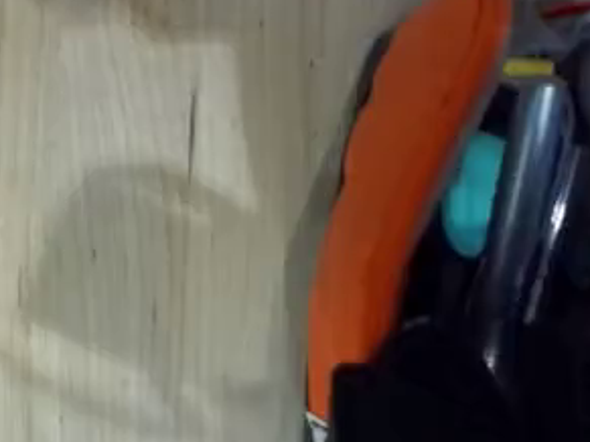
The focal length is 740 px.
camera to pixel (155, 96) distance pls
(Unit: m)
About 0.265 meters from the camera.

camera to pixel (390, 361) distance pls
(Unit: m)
About 0.165 meters from the camera.

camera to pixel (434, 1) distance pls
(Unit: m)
About 0.212 meters from the camera.

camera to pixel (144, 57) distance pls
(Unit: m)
About 0.263 meters from the camera.

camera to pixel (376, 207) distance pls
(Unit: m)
About 0.193 meters from the camera.

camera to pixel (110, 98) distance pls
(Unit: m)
About 0.264 meters from the camera.

